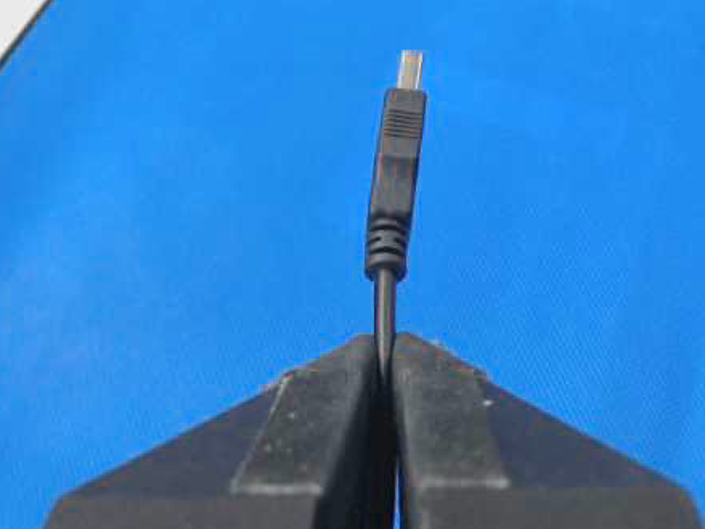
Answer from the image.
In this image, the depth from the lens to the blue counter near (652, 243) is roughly 0.33 m.
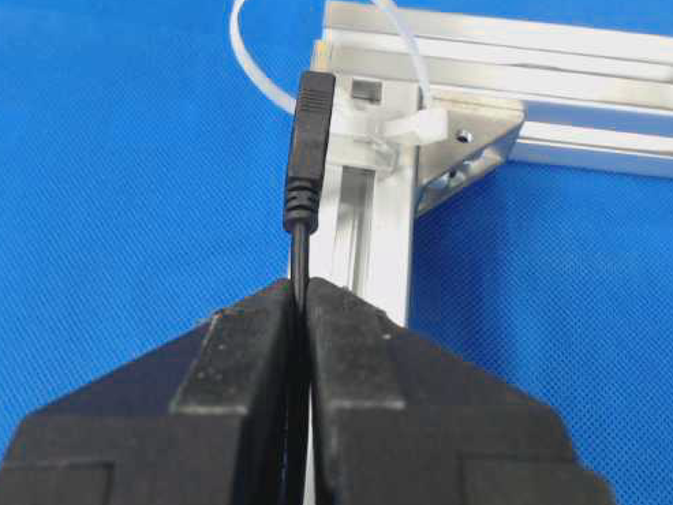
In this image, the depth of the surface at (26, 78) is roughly 0.27 m.
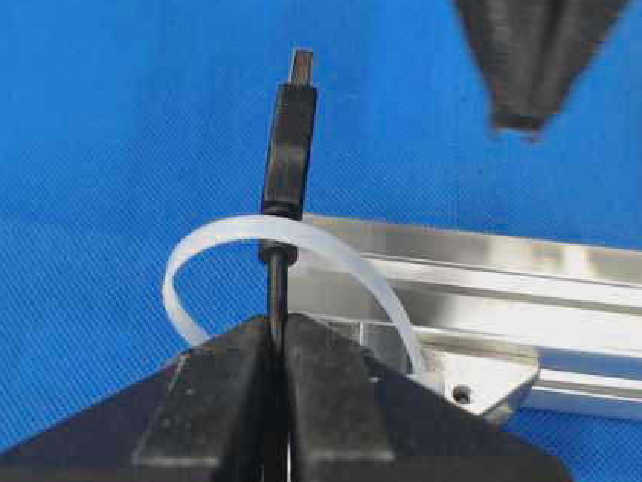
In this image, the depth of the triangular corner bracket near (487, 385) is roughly 0.21 m.
